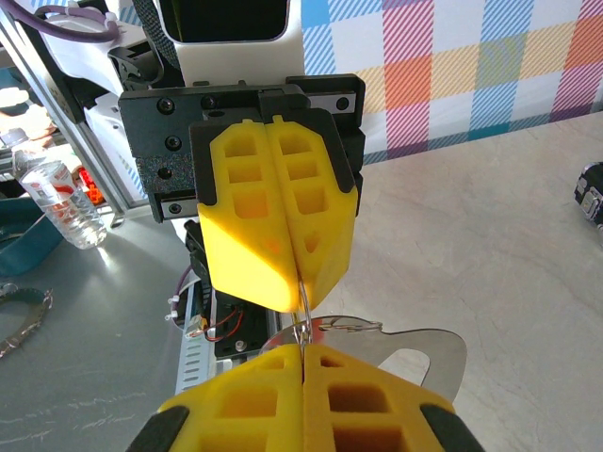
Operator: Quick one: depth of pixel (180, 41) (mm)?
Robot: 145 mm
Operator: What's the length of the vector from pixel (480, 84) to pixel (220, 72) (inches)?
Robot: 27.7 in
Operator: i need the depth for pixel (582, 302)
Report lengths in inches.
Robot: 16.8 in
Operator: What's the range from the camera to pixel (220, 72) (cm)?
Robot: 15.7 cm
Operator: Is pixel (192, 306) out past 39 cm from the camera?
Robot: yes
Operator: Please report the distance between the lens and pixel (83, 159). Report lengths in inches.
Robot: 26.6 in
